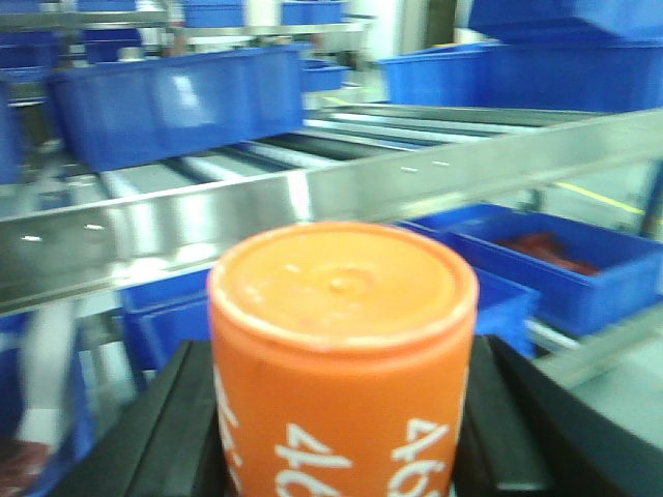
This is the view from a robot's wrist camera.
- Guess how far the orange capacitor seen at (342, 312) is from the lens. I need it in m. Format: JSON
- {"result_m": 0.079}
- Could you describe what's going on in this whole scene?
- An orange cylinder with white markings is held up close to the camera between dark gripper fingers. Behind it, out of focus, a metal roller conveyor runs across the view with blue bins on it and below it. Some of the lower bins have reddish items inside.
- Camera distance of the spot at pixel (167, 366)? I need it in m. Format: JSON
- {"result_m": 0.102}
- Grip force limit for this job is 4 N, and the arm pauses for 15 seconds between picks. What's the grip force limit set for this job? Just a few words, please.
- 4 N
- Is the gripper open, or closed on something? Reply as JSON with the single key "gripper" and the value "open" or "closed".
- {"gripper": "closed"}
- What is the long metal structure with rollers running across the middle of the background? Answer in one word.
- Conveyor
